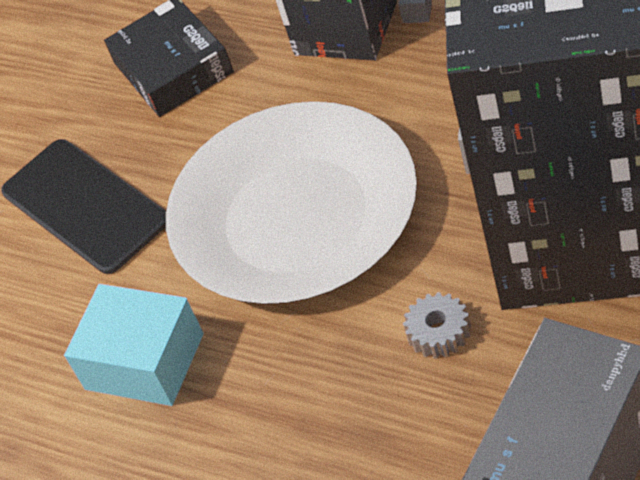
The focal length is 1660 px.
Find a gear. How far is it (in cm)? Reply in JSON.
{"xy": [439, 335], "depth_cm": 113.7}
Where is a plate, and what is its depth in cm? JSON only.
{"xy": [290, 202], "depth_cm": 125.5}
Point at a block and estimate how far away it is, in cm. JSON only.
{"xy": [415, 10], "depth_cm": 133.7}
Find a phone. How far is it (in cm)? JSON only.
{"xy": [85, 206], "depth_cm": 129.2}
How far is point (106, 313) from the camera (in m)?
1.18
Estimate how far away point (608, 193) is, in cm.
105.3
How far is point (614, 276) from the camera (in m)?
1.12
